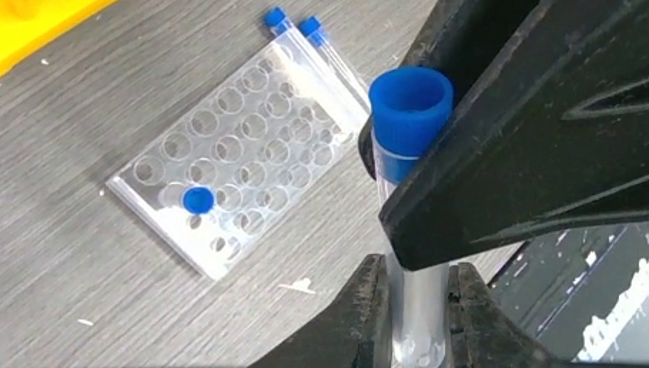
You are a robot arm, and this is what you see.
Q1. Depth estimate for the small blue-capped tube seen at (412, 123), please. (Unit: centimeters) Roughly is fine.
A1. 9 centimeters

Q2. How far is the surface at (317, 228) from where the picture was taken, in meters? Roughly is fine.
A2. 0.40 meters

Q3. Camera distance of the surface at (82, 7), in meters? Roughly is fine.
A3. 0.34 meters

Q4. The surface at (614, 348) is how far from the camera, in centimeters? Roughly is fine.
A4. 50 centimeters

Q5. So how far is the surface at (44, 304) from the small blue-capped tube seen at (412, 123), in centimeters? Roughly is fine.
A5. 31 centimeters

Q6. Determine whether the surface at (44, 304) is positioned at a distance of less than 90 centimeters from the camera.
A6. Yes

